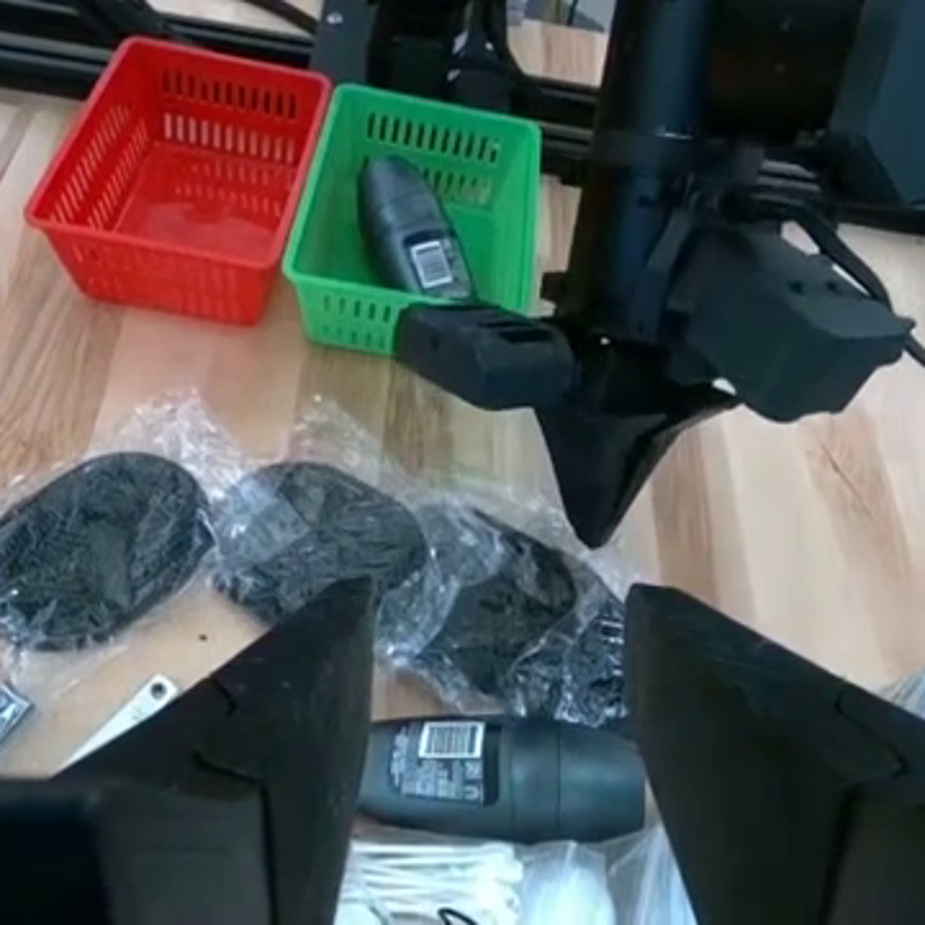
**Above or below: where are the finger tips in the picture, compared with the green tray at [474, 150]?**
below

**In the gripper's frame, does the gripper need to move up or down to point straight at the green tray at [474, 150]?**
up

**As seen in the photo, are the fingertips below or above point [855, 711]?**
above

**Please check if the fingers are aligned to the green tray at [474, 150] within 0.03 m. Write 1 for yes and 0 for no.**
0

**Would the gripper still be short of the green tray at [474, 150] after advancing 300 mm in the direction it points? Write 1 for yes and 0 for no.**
1

